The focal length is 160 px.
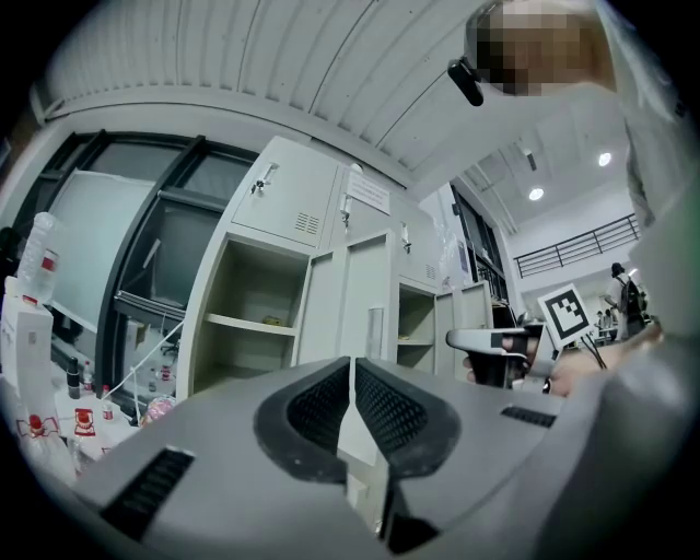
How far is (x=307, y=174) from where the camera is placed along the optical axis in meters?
0.53

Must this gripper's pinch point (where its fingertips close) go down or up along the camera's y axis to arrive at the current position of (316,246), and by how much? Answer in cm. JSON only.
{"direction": "up", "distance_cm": 15.2}

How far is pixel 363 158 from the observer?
1.37 meters

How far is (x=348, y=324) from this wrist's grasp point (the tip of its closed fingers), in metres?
0.21

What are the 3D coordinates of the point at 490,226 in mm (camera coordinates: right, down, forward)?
(4544, -1744, 4385)

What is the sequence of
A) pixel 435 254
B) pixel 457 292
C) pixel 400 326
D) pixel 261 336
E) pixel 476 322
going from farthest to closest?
pixel 400 326, pixel 435 254, pixel 261 336, pixel 457 292, pixel 476 322

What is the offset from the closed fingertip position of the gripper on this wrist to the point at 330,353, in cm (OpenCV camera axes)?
(-5.2, 9.5, 20.2)

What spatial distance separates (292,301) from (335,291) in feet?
1.60

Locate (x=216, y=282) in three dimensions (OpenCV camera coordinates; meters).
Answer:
(-0.369, 0.008, 0.371)

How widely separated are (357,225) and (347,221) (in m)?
0.05

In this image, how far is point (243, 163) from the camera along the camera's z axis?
1.20 meters

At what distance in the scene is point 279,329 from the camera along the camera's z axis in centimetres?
37.2

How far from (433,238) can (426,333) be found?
49.3 centimetres

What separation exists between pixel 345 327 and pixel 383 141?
178.5 centimetres

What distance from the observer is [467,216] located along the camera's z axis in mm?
3631

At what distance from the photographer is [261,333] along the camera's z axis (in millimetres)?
675

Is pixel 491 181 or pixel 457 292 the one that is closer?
pixel 457 292

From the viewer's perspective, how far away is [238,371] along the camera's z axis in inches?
20.93

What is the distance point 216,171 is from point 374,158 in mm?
1481

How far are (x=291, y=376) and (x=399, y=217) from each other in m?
0.76

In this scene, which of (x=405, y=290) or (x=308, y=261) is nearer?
(x=308, y=261)

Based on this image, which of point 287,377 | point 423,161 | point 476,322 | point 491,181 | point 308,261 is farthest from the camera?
point 491,181

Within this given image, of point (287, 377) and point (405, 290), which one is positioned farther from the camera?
point (405, 290)

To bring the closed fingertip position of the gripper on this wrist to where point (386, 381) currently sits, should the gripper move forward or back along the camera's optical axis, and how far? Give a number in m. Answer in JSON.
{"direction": "back", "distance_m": 0.033}

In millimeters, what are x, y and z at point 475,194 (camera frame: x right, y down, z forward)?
(3231, -2265, 3484)

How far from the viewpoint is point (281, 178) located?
0.47m

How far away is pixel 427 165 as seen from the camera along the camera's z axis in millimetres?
1389
